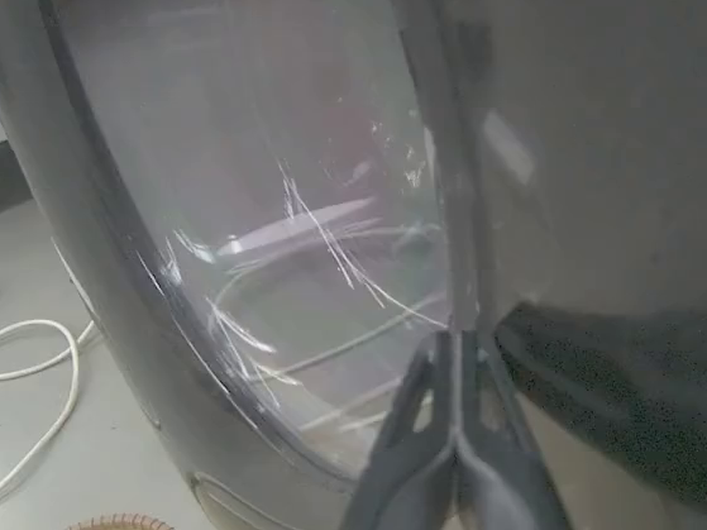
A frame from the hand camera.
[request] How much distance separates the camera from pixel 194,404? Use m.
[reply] That's 0.353 meters.
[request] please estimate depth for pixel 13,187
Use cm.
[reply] Maybe 124.3 centimeters.
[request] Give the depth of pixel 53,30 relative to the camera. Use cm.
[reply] About 34.5 centimeters.
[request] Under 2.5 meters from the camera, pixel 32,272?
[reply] yes
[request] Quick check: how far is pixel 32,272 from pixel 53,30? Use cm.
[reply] Somewhere around 78.4 centimeters.
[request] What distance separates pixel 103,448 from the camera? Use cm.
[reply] Maybe 73.6 centimeters.
